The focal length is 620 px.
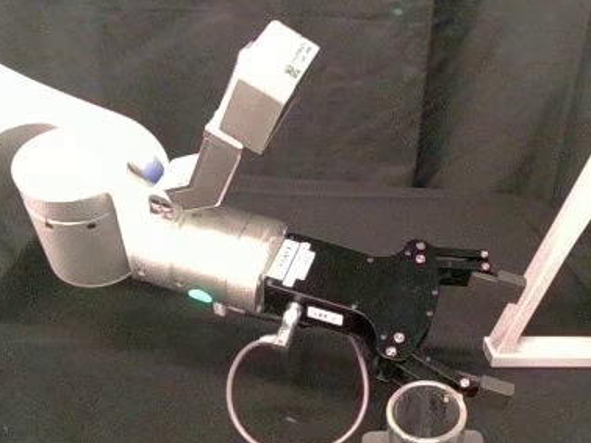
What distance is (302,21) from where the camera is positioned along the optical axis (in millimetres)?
729

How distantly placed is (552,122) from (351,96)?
26.2 cm

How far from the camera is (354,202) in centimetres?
75.9

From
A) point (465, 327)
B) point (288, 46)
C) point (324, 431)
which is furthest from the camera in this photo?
point (465, 327)

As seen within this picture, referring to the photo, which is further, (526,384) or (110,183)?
(526,384)

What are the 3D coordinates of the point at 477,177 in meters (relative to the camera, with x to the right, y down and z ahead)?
(0.248, -0.060, 0.818)

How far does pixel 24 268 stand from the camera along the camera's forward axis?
0.573 m

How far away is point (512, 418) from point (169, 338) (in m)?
0.270

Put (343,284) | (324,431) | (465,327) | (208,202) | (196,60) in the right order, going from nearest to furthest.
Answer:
(208,202) → (343,284) → (324,431) → (465,327) → (196,60)

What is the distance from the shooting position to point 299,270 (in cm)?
35.8

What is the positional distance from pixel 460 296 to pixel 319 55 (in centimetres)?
34.3

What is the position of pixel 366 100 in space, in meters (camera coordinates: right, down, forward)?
(0.090, -0.149, 0.768)

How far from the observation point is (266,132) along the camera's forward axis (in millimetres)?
269

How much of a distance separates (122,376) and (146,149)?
0.546 ft

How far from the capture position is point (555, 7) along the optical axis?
27.56 inches

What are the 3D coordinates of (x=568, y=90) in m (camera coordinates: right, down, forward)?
(0.342, -0.166, 0.742)

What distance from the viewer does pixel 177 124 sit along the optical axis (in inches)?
31.65

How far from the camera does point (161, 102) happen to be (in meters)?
0.792

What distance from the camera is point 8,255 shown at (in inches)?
36.03

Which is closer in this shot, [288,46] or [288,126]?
[288,46]

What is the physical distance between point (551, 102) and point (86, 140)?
0.591 m

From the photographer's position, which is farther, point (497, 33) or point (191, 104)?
point (191, 104)

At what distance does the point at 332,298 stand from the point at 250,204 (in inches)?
16.14
